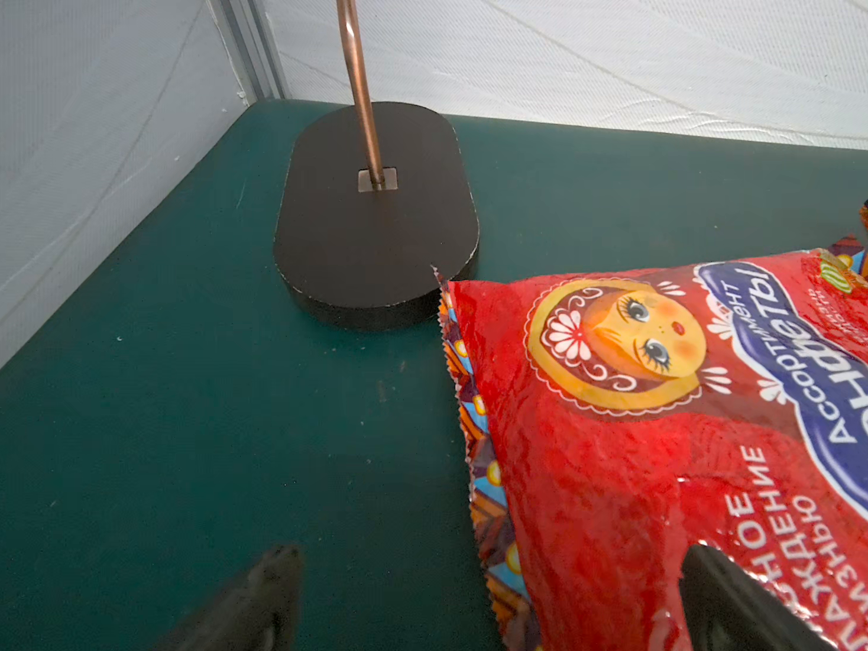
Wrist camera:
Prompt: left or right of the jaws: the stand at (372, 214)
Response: left

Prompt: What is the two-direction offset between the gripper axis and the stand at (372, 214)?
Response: 2.8 in left; 1.8 in up

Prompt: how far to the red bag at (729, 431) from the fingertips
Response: 3.4 in

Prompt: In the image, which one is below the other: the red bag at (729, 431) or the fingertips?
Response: the fingertips

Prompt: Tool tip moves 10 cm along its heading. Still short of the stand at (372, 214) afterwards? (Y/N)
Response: Y

